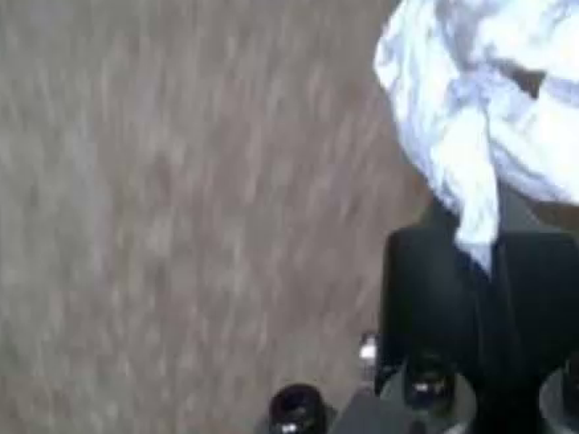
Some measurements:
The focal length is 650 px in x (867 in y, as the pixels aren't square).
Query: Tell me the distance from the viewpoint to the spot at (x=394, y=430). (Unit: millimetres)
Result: That's 80 millimetres.
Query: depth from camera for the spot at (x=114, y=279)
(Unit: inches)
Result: It's roughly 6.6 inches from the lens.
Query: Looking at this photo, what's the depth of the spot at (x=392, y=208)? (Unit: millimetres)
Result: The depth is 165 millimetres.
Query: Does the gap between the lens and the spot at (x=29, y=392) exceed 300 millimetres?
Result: Nope
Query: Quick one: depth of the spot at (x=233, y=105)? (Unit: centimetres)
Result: Around 17.8 centimetres.
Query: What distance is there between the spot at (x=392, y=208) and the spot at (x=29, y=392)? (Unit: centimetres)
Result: ~9.2 centimetres
